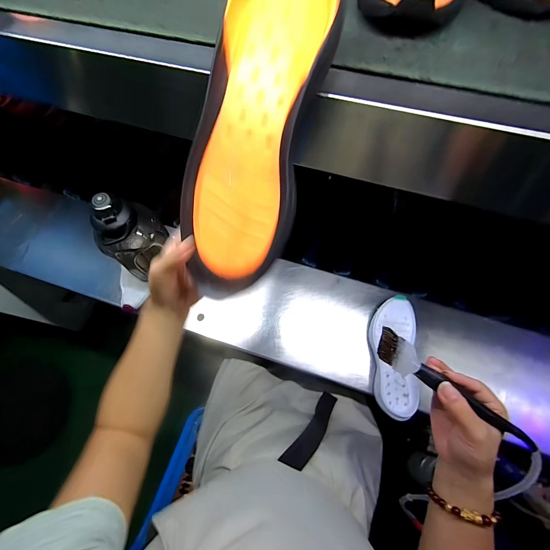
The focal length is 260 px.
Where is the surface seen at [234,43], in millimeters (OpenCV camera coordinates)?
(-37, -208, 236)

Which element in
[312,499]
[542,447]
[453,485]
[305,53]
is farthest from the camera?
[542,447]

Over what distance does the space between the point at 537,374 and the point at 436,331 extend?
0.190m

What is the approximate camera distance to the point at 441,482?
291 mm

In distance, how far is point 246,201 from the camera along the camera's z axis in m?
0.259

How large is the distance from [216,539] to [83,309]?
130.9 cm

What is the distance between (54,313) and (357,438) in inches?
49.06

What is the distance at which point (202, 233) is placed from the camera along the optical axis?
10.58 inches

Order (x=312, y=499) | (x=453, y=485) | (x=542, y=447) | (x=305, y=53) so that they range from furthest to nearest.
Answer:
(x=542, y=447) → (x=312, y=499) → (x=453, y=485) → (x=305, y=53)

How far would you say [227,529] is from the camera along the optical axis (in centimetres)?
19.7

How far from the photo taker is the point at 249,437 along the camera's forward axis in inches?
16.94

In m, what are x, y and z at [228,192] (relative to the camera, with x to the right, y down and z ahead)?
(-0.048, -0.084, 0.264)

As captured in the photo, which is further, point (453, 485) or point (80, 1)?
point (80, 1)

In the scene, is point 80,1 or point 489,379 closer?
point 80,1

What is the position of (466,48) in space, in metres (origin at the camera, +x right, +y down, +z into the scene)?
(0.203, -0.241, 0.286)

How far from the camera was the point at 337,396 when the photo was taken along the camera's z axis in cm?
59.2

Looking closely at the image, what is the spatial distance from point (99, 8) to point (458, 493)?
70.2 cm

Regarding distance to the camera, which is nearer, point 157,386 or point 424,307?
point 157,386

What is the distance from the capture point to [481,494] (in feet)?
0.855

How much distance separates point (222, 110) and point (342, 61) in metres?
0.142

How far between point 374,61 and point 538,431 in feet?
2.281

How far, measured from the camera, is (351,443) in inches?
17.69

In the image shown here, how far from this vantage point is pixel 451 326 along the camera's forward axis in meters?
0.594
